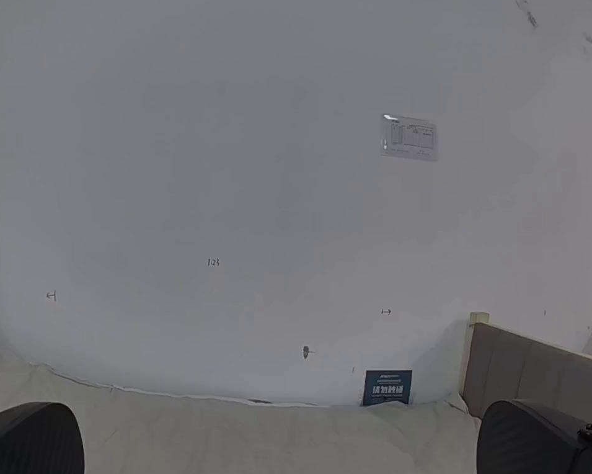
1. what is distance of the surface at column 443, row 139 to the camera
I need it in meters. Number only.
1.23
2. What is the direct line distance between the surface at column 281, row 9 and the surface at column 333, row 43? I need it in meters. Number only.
0.26
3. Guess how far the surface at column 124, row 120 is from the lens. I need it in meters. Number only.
1.16
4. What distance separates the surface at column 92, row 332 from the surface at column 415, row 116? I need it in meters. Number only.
1.44
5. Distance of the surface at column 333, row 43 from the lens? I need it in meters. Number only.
1.22
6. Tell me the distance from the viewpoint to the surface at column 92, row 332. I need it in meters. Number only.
1.11
